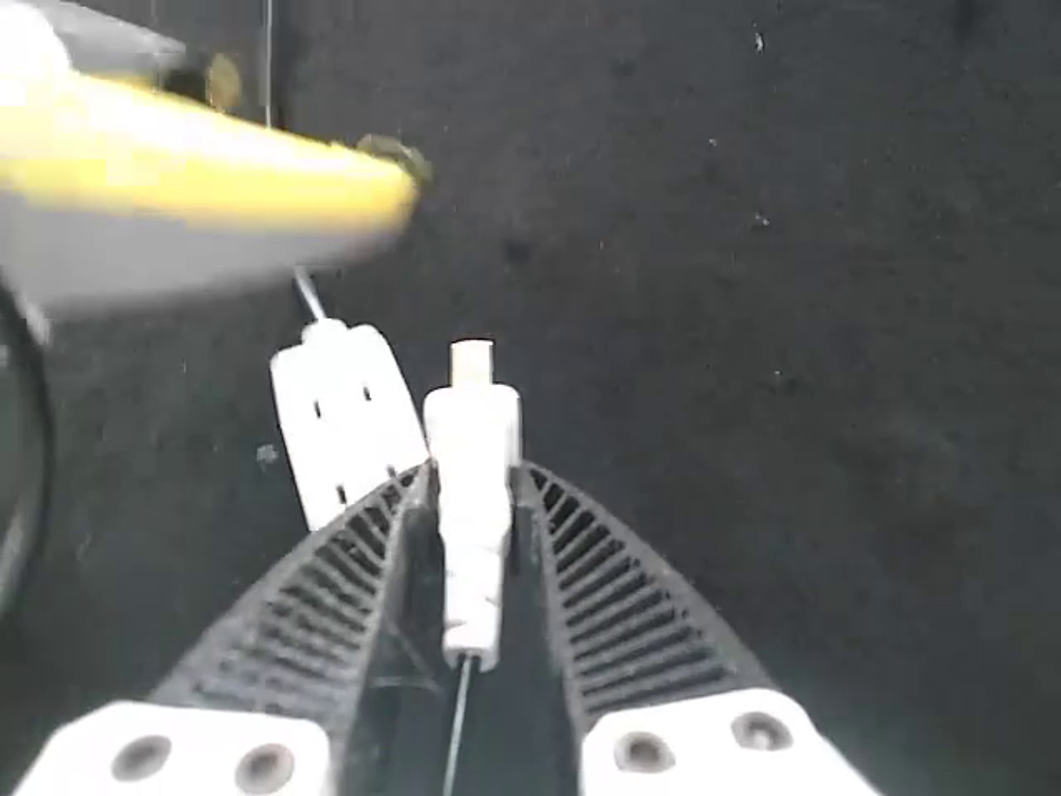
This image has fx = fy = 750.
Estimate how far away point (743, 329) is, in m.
0.199
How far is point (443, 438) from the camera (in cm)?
12.1
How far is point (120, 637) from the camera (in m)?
0.178
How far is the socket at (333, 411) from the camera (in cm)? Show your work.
Actual size: about 3.1 cm
Edges: (280, 427), (407, 390)
Apparent size = sqrt((407 - 280)^2 + (427 - 390)^2) = 132 px
Depth = focal length * actual size / apparent size = 750 * 3.1 / 132 = 17.6 cm
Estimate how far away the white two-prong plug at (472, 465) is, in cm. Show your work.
Actual size: about 5.0 cm
Edges: (469, 340), (478, 657)
Apparent size = sqrt((478 - 469)^2 + (657 - 340)^2) = 317 px
Depth = focal length * actual size / apparent size = 750 * 5.0 / 317 = 11.8 cm
